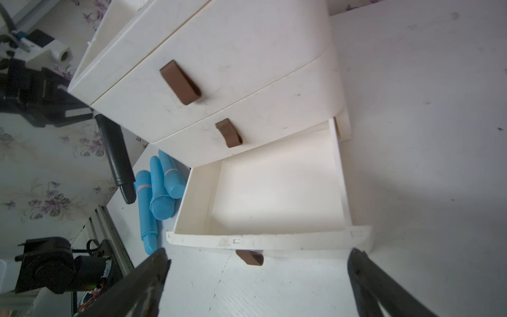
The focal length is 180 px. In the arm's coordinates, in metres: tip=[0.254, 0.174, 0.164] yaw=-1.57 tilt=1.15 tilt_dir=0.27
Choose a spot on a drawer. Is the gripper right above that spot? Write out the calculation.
Drawer: pixel (242, 44)
Where the gripper would land: (324, 277)
Gap right in the picture ≈ 0.006 m, ignoring height (the point only appears left of the landing spot because of the viewpoint)
Gap up in the picture ≈ 0.146 m
Picture right, in the arm's axes = (cos(yaw), sin(yaw)) = (cos(-1.57), sin(-1.57)) = (0.001, -1.000)
Picture up, in the arm's axes = (-sin(yaw), cos(yaw)) = (1.000, 0.001)
Move = gap right * picture right + gap up * picture up = 0.006 * (0.001, -1.000) + 0.146 * (1.000, 0.001) = (0.146, -0.006) m
Goal = tip + move = (0.254, 0.174) + (0.146, -0.006) = (0.400, 0.168) m
Length of the move = sqrt(0.146^2 + (-0.006)^2) = 0.146 m
Lined up (within 0.02 m)? 0.146 >= 0.02, so no
